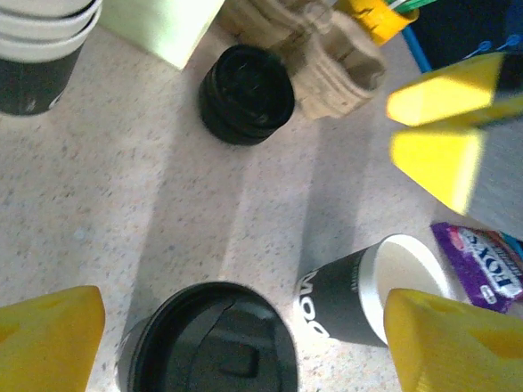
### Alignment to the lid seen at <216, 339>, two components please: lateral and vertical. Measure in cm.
Aiming the tool tip at the lid seen at <216, 339> without moving forward requires 1.2 cm left and 6.4 cm down.

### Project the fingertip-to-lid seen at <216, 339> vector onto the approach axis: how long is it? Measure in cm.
For the fingertips to be even with the lid seen at <216, 339>, the arm must advance 4.0 cm.

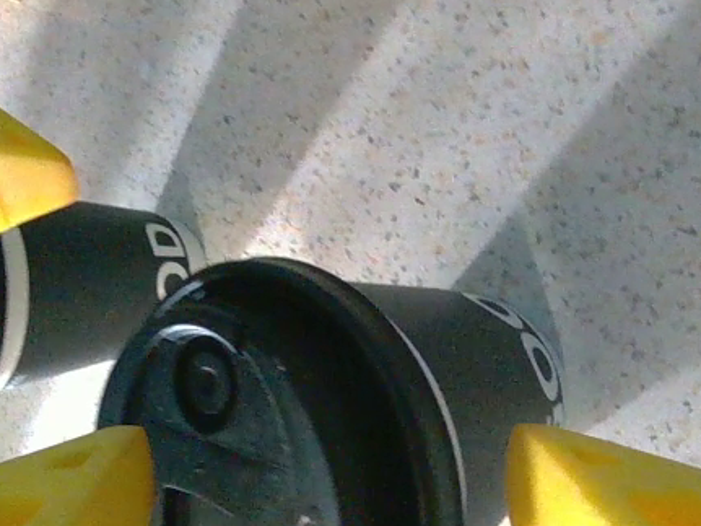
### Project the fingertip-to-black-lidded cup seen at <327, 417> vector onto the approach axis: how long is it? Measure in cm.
For the fingertips to be even with the black-lidded cup seen at <327, 417>, the arm must advance 1.1 cm.

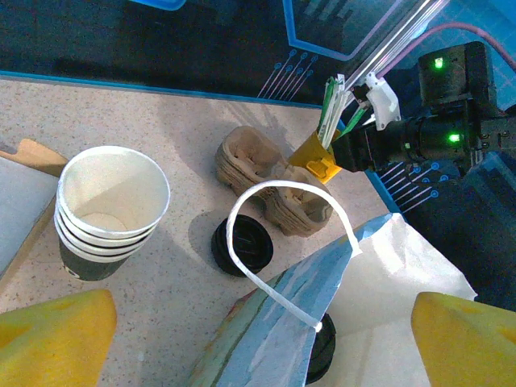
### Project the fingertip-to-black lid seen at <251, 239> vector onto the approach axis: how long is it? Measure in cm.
For the fingertips to be even with the black lid seen at <251, 239>, the arm must advance 33.0 cm.

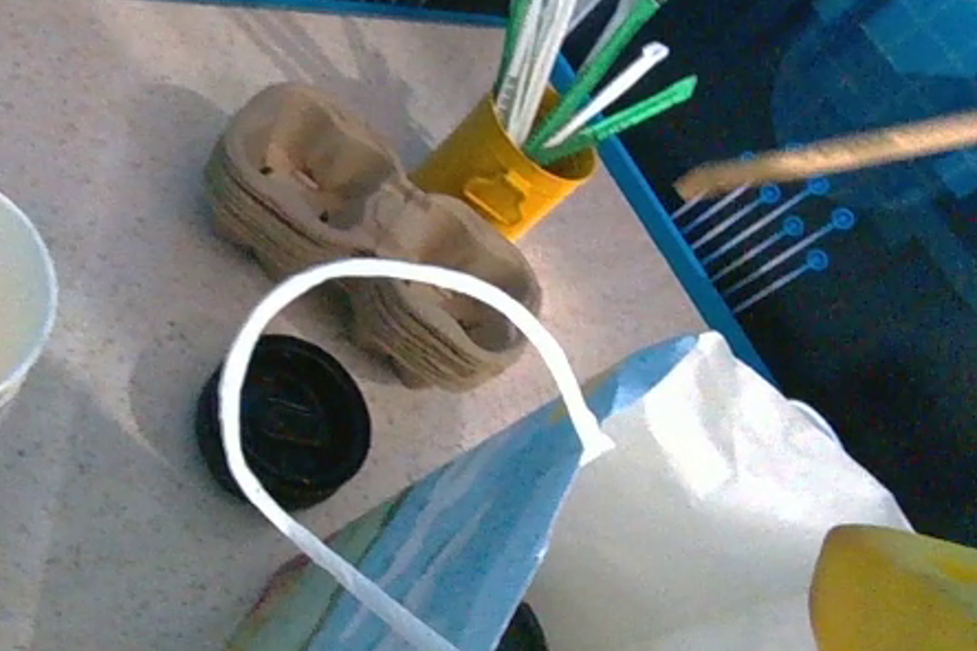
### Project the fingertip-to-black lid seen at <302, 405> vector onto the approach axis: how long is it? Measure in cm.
For the fingertips to be even with the black lid seen at <302, 405>, the arm must advance 31.0 cm.

